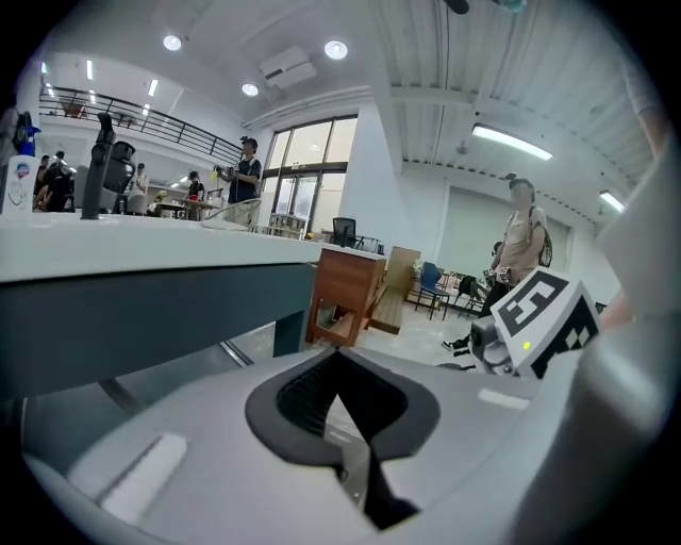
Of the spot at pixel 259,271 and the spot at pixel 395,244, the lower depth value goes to the spot at pixel 259,271.
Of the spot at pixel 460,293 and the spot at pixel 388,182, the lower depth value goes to the spot at pixel 460,293.
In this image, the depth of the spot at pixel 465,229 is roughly 2.77 m.
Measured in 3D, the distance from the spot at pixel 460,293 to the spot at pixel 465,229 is 1.34 m.
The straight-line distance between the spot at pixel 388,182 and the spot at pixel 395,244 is 1.40 m.
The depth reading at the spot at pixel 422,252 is 3.08 m.
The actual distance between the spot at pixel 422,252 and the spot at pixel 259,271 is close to 3.51 m.
